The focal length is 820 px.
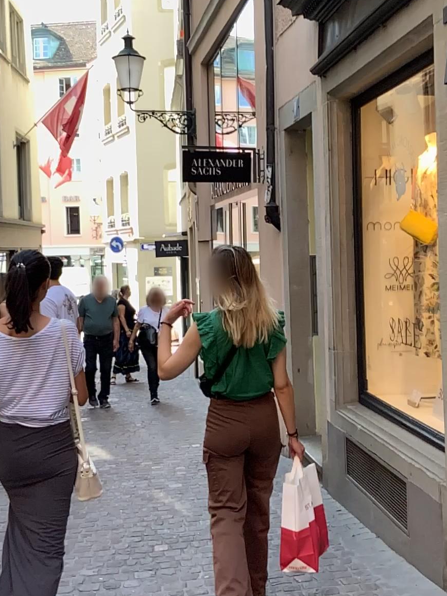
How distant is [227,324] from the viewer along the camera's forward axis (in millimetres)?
3441

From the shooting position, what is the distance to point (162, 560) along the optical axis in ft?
14.4

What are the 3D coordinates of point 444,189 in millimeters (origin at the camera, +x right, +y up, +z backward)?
(959, 472, -3542)

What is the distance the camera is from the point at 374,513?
15.6 feet

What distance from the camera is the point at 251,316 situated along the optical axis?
3.44 metres

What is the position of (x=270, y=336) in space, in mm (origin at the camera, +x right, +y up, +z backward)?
(200, -163, -3516)

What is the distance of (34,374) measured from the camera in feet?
10.7

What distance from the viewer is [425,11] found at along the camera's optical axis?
3.58m

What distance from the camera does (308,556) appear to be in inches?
144

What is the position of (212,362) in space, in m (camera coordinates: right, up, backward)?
(-0.05, -0.27, -3.47)

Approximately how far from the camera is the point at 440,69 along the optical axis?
3463 millimetres

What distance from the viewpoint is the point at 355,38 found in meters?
4.52
